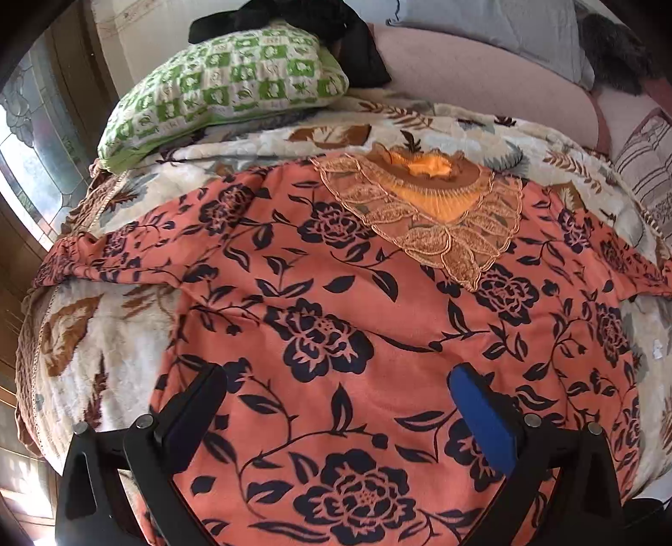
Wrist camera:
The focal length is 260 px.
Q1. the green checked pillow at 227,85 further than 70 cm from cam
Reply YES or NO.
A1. NO.

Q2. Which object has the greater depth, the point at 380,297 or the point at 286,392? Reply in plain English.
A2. Of the point at 380,297 and the point at 286,392, the camera is farther from the point at 380,297.

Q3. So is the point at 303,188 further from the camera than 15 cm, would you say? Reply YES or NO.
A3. YES.

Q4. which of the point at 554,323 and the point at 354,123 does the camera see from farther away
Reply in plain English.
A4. As for the point at 554,323 and the point at 354,123, the farther away is the point at 354,123.

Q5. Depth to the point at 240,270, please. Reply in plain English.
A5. The range from the camera to the point at 240,270 is 20.6 cm.

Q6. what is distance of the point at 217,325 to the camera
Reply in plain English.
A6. In this image, the depth of the point at 217,325 is roughly 18.6 cm.

